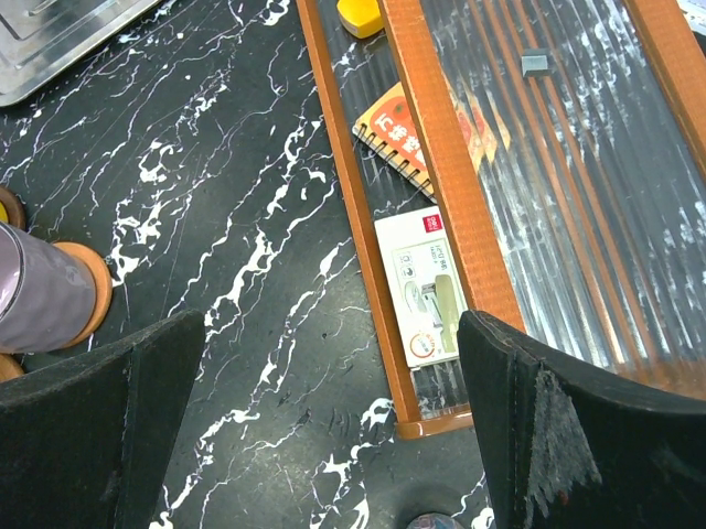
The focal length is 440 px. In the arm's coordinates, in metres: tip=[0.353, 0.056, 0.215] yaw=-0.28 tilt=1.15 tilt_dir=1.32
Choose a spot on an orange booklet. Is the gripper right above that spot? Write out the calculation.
Orange booklet: pixel (386, 127)
Going straight down, the gripper lands at: (355, 357)
Error right in the picture ≈ 0.029 m
Error up in the picture ≈ 0.189 m
Picture right, in the arm's axes = (cos(yaw), sin(yaw)) = (cos(-0.28), sin(-0.28)) = (0.961, -0.276)
Picture up, in the arm's axes = (-sin(yaw), cos(yaw)) = (0.276, 0.961)
Move = error right × picture right + error up × picture up = 0.029 × (0.961, -0.276) + 0.189 × (0.276, 0.961) = (0.080, 0.174) m
New position = tip + move = (0.353, 0.056) + (0.080, 0.174) = (0.433, 0.230) m
Distance to move = √(0.080² + 0.174²) = 0.192 m
Lined up (within 0.02 m)? 0.192 ≥ 0.02, so no
